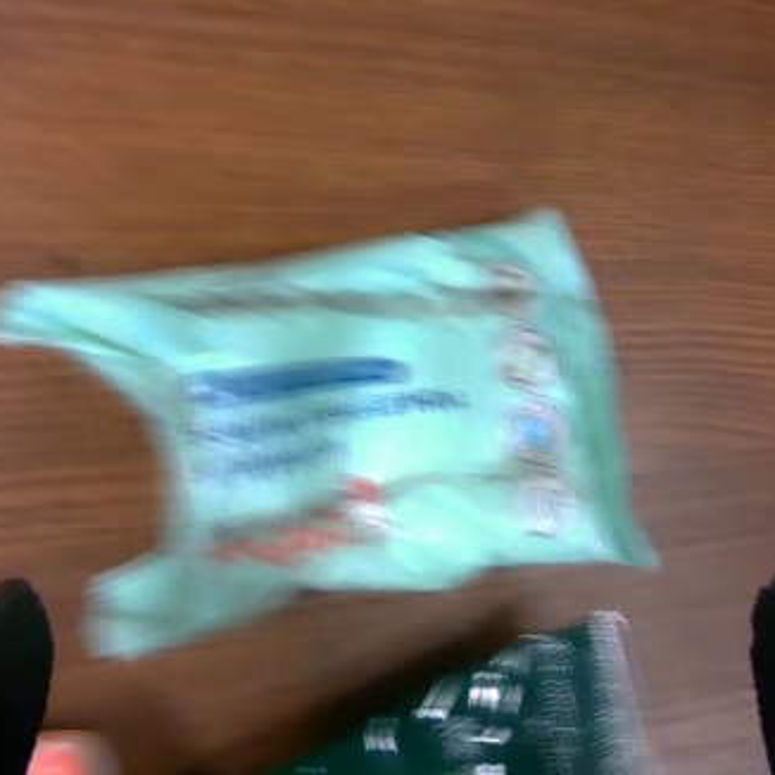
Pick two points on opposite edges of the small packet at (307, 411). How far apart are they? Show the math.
Actual span: about 7.1 cm
Edge pixels: (281, 261), (339, 589)
Apparent span = sqrt((339 - 281)^2 + (589 - 261)^2) = 333 px
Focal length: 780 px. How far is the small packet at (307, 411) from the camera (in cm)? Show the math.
Distance = focal length * actual span / apparent span = 780 * 7.1 / 333 = 16.6 cm
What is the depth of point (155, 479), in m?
0.163
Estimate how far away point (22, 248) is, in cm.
15.8
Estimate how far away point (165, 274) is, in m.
0.167
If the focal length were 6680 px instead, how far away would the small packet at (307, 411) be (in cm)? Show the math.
Distance = focal length * actual span / apparent span = 6680 * 7.1 / 333 = 142.4 cm
